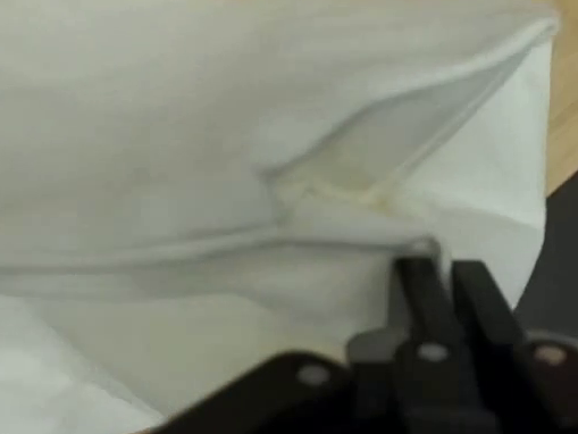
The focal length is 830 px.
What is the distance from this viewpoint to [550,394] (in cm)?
11.6

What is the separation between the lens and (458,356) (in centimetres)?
12.6

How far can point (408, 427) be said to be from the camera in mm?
100

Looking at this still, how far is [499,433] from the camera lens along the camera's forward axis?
3.91 inches
